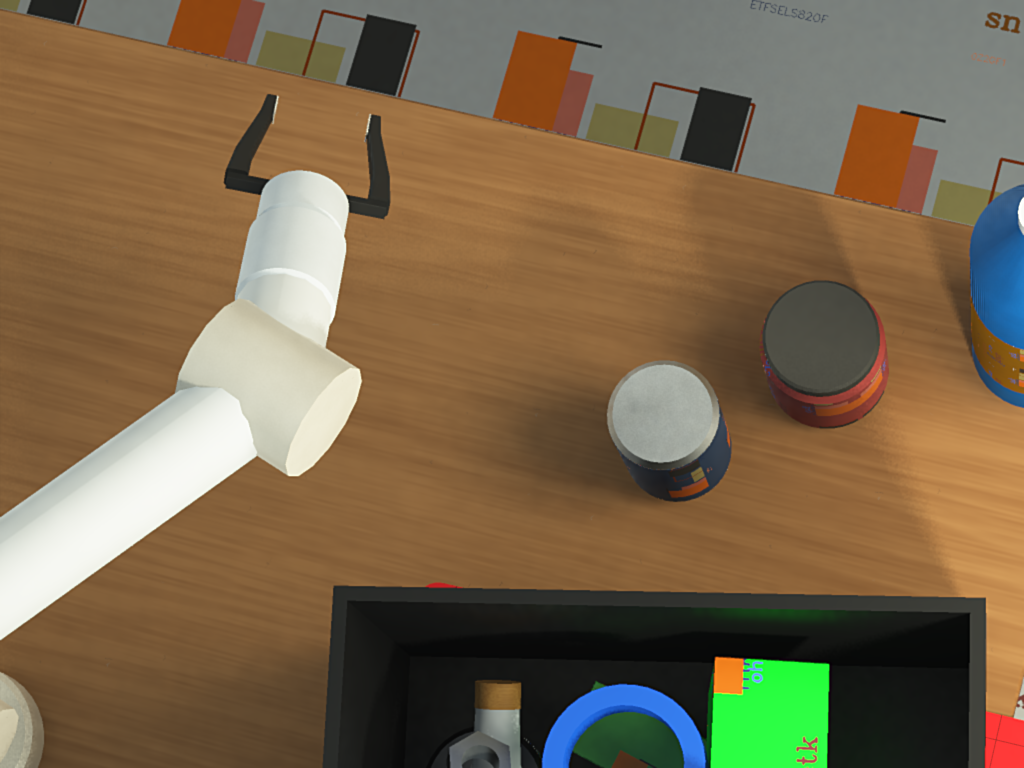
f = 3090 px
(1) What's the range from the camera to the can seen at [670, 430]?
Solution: It's about 203 cm away.
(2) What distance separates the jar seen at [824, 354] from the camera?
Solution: I'd estimate 204 cm.
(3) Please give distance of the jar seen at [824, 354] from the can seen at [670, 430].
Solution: It's about 11 cm.
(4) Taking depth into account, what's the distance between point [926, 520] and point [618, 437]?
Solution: I get 23 cm.
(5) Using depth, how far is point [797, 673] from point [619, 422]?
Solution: I'd say 21 cm.
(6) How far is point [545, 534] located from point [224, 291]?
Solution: That's roughly 30 cm.
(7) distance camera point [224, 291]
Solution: Point [224, 291] sits about 221 cm away.
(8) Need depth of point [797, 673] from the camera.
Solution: Point [797, 673] sits about 194 cm away.
